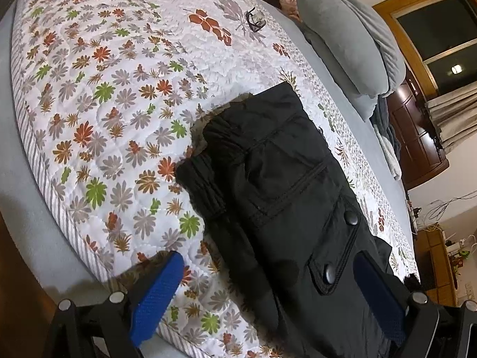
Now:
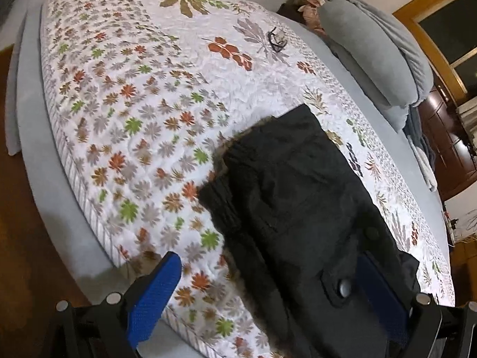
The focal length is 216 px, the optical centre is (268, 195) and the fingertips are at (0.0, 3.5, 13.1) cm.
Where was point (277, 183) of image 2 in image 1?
[264, 162]
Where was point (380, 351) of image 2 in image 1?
[366, 336]
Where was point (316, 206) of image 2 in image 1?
[303, 190]
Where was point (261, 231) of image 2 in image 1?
[249, 215]
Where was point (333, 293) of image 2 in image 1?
[319, 280]
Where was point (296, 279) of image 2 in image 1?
[287, 266]
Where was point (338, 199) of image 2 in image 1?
[322, 183]
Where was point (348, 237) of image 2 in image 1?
[330, 222]
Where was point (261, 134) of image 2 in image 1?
[244, 109]
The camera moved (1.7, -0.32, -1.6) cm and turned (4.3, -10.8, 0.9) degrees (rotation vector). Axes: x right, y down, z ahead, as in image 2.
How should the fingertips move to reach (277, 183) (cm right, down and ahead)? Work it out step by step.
Same point in image 1: (264, 162)
Lens distortion: small
With the camera's turn undone = (264, 162) rotated by (-4.3, 10.8, -0.9) degrees = (305, 178)
Parallax in x = 305 - 277 = 28 px
Pixels from centre = 305 - 268 = 37 px
Depth = (focal length · move right - pixels from centre · move ahead) / parallax = (216 · 1.7 - 37 · (-1.6)) / 28 = (367.2 - (-59.2)) / 28 = 426.4 / 28 = 15.2 cm
Right of the camera = (x - centre x) · depth / focal length = (277 - 268) · 15.2 / 216 = 0.6 cm
Down from the camera = (y - centre y) · depth / focal length = (183 - 195) · 15.2 / 216 = -0.8 cm
Offset = (right, down, depth) - fingertips = (0.6, -0.8, 15.2) - (0.0, 3.5, 13.1) = (0.6, -4.3, 2.1) cm
Between the fingers? no
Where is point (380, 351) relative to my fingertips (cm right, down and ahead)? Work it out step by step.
Same point in image 1: (366, 336)
Lens distortion: too large to triangulate
Depth by eye ≈ 16.3 cm
Right of the camera ≈ 12.0 cm
Down from the camera ≈ 16.7 cm
Offset = (right, down, depth) - fingertips = (12.0, 16.7, 16.3) - (0.0, 3.5, 13.1) = (12.0, 13.2, 3.2) cm
Between the fingers? no
